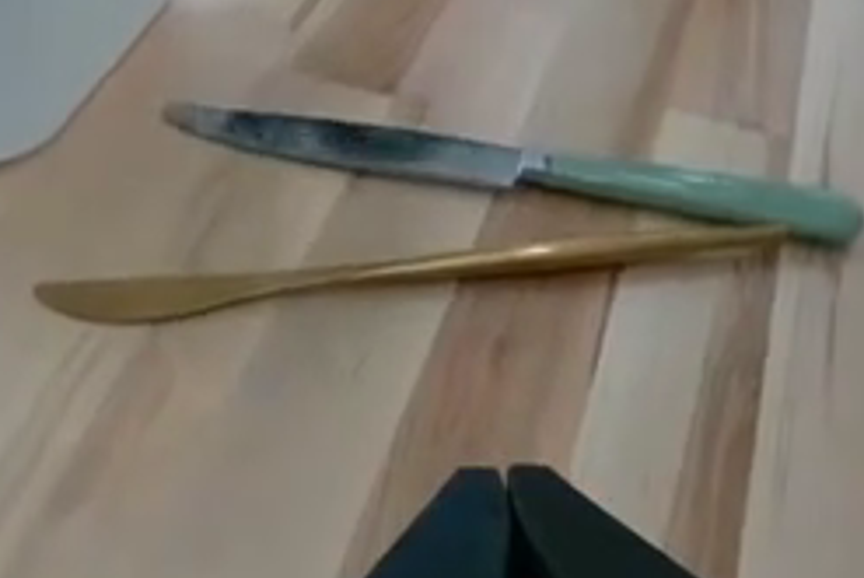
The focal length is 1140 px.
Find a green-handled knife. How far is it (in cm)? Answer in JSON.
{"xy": [358, 145], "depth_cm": 35.0}
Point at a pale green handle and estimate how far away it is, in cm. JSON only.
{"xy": [701, 194], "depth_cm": 33.9}
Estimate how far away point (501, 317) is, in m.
0.307
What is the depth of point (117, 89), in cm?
36.3
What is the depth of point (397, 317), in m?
0.304
